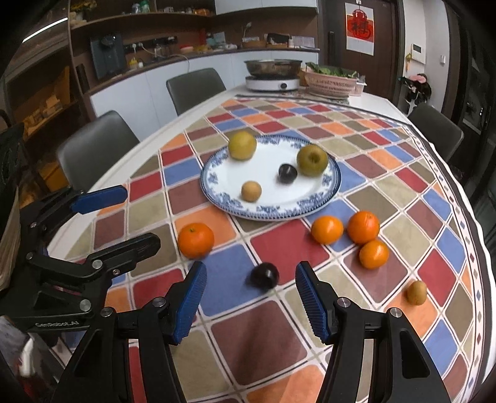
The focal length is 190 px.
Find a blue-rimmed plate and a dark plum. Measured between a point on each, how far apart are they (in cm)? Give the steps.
Blue-rimmed plate: at (328, 189), depth ≈ 24.6 cm
Dark plum: at (264, 275), depth ≈ 16.5 cm
Offset in the image plane ≈ 12.9 cm
Depth offset = 24.6 − 16.5 = 8.1 cm
Total distance = √(offset in the image plane² + depth offset²) = √(12.9² + 8.1²) = 15.2 cm
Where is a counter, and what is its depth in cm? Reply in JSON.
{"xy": [206, 57], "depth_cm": 117.2}
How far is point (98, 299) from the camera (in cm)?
6.7
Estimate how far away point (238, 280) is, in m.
0.18
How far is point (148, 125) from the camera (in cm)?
94.4
